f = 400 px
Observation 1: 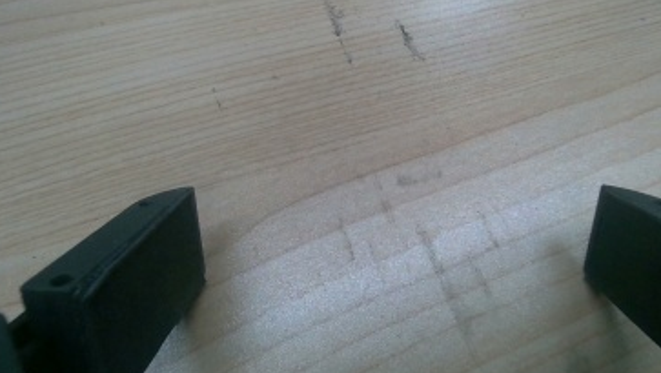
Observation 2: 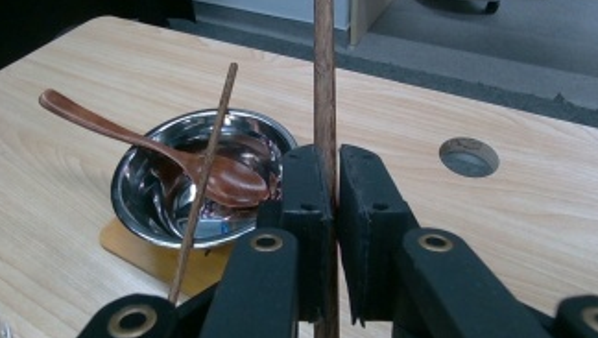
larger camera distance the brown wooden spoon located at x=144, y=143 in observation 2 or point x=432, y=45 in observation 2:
point x=432, y=45 in observation 2
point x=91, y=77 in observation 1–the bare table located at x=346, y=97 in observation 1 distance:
3.2 in
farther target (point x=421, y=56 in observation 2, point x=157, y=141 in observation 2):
point x=421, y=56 in observation 2
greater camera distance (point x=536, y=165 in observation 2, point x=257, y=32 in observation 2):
point x=257, y=32 in observation 2
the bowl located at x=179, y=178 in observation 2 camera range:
12.6 in
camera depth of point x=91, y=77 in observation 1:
5.1 in
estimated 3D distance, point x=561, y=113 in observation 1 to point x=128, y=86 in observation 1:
5.2 in
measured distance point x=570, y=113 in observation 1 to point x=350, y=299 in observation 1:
3.3 in
